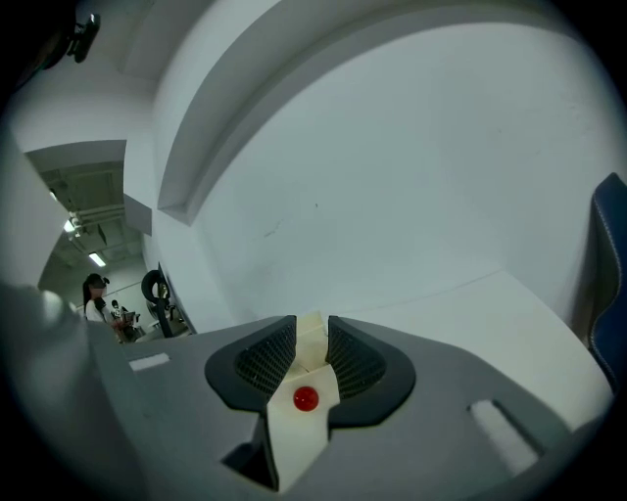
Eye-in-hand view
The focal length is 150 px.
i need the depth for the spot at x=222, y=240 Approximately 57.3 centimetres.
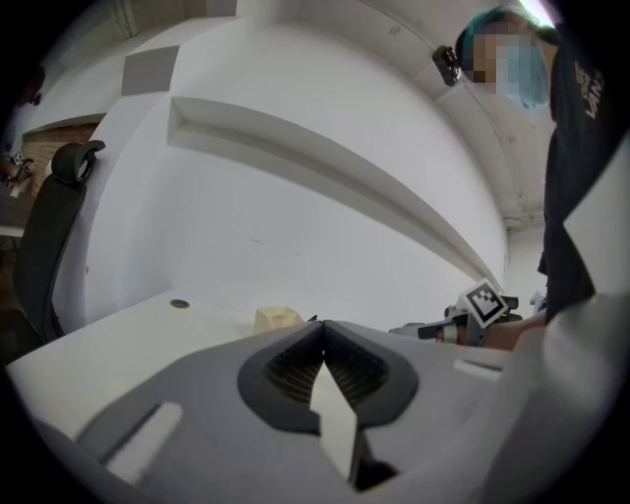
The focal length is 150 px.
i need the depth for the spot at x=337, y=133 Approximately 49.3 centimetres.
